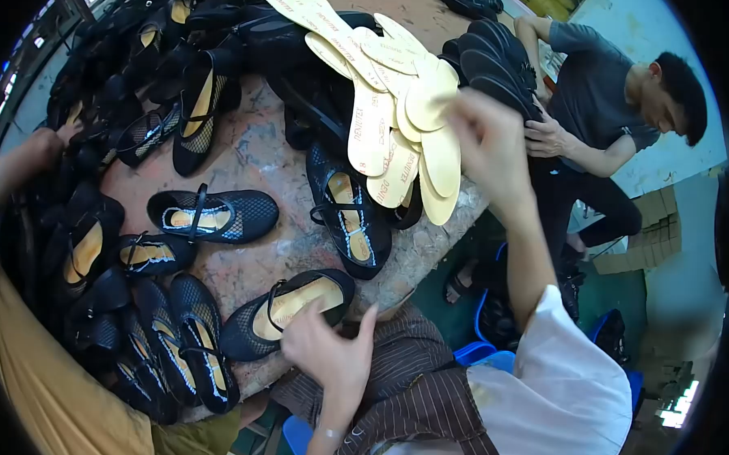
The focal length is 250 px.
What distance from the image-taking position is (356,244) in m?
0.399

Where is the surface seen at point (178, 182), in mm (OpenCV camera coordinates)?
(-359, -88, 381)

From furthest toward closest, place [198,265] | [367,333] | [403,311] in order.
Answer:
[403,311]
[198,265]
[367,333]

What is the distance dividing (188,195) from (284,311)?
0.284 meters

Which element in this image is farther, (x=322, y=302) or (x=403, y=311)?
(x=403, y=311)

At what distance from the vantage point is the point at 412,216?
0.375 m

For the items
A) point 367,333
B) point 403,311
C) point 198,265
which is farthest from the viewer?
point 403,311

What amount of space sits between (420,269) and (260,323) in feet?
0.930

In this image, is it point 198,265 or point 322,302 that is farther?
point 198,265

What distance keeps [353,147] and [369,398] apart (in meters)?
0.372

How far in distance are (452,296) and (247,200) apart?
1023 mm

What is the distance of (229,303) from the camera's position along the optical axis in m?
0.370

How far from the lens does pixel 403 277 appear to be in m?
0.412

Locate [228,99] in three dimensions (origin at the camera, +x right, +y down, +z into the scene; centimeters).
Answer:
(-26.9, -25.9, 40.1)

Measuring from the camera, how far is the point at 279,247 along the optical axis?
0.393 m

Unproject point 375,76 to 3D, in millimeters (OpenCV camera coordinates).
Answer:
(16, -197, 283)

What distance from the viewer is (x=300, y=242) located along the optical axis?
1.304 feet

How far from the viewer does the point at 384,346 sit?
0.431 m

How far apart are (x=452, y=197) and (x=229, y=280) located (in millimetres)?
374

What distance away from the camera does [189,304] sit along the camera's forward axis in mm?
314

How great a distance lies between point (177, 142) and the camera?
0.363m

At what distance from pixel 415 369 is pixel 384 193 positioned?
0.303 m
